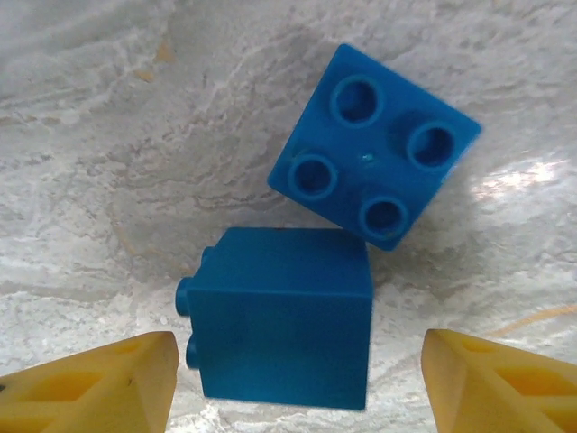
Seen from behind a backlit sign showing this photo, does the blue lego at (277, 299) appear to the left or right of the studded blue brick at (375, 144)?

Right.

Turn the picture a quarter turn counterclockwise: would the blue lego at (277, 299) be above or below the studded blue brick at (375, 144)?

Below.

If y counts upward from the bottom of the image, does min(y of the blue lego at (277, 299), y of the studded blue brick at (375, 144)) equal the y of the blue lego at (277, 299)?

Yes.

